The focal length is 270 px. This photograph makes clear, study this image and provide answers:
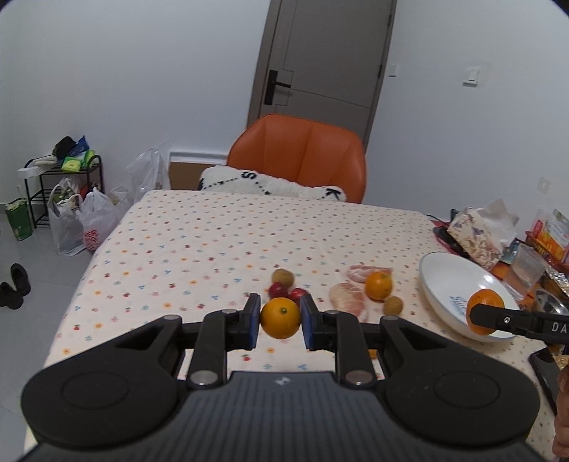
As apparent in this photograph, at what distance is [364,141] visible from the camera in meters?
1.811

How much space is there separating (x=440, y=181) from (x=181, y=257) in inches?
50.42

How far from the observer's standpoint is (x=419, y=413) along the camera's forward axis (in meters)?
0.043

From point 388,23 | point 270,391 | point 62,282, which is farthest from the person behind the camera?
point 388,23

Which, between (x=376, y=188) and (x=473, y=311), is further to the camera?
(x=376, y=188)

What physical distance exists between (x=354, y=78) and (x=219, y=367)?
194.9 cm

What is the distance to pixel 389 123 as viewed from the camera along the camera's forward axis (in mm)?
1556

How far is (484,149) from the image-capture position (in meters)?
0.863

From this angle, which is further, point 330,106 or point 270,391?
point 330,106

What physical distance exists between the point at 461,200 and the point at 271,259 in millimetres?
1087

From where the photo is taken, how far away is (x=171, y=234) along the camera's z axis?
38.1 centimetres

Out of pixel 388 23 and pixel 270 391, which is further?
pixel 388 23

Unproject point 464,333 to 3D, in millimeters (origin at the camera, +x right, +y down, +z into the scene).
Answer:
(232, 122, 261)

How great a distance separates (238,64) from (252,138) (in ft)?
3.018

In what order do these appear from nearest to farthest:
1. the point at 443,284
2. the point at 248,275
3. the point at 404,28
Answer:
the point at 248,275 < the point at 443,284 < the point at 404,28

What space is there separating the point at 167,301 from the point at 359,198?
2.244 feet

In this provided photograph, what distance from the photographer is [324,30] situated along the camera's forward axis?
1.343 meters

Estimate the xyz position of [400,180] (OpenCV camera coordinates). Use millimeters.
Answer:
(719, -351, 1474)

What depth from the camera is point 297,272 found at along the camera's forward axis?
14.10 inches

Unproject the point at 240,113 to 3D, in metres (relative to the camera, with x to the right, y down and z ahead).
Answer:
(-0.270, -0.807, 1.569)

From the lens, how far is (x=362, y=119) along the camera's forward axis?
172.9 centimetres

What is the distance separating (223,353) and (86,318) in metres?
0.239

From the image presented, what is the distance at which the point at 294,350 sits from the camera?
0.805 ft
